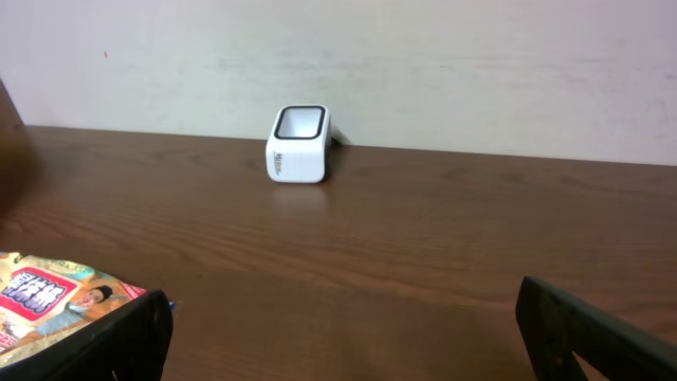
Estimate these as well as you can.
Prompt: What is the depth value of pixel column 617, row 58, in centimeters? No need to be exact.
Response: 46

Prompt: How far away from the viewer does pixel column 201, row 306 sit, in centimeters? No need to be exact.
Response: 32

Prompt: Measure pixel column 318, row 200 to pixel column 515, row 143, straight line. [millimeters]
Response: 335

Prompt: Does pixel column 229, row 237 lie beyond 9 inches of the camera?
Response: Yep.

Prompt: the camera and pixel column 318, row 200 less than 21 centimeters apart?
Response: Nope.

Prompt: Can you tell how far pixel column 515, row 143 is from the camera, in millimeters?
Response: 551

